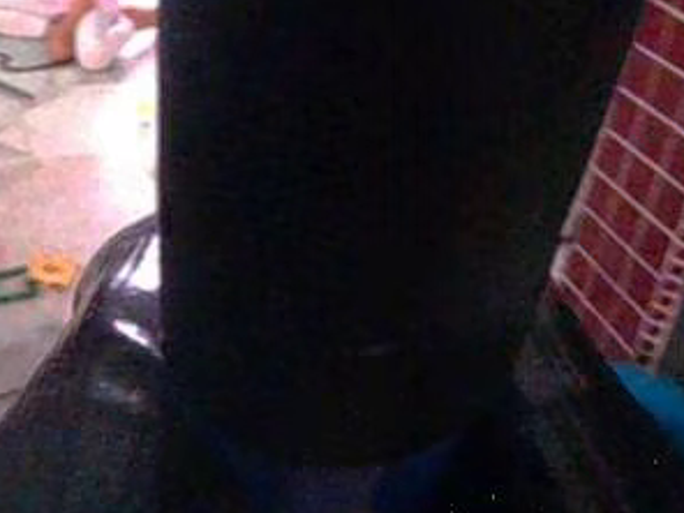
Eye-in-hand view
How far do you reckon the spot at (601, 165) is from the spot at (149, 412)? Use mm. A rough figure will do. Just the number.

1032

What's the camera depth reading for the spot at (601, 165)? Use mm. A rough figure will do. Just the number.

1048

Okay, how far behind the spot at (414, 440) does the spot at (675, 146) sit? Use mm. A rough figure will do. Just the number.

877

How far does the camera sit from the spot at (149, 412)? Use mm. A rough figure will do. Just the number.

62

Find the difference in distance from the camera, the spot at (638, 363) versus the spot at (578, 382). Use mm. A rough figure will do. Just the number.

963

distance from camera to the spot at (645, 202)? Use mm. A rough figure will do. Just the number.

988

